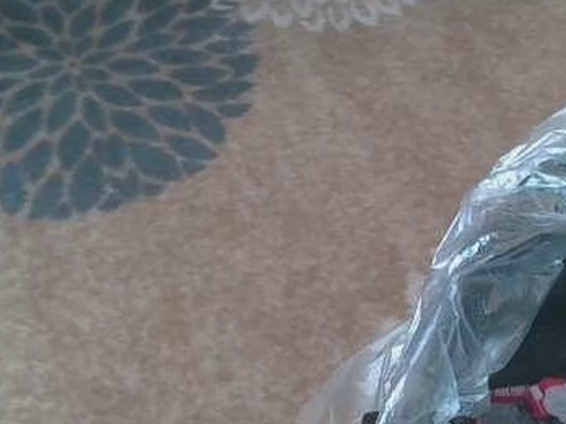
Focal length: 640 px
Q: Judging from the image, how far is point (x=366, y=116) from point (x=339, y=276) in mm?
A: roughly 193 mm
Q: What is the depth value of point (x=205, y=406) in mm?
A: roughly 514 mm
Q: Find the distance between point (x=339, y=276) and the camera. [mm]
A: roughly 576 mm
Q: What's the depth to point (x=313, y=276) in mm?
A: roughly 577 mm
